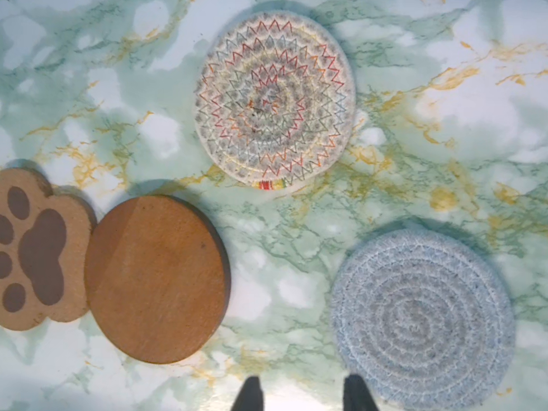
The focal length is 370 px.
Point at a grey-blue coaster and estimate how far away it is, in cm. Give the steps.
Location: (422, 313)
Edge pixels: (331, 319), (514, 319)
Span in pixels = 514 - 331 = 183 px
Physical span: about 10.3 cm
Distance from the camera = focal length * physical span / span in pixels = 370 * 10.3 / 183 = 20.8 cm
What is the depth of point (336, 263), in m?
0.24
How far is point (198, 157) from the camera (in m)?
0.26
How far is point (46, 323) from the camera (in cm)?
29.0
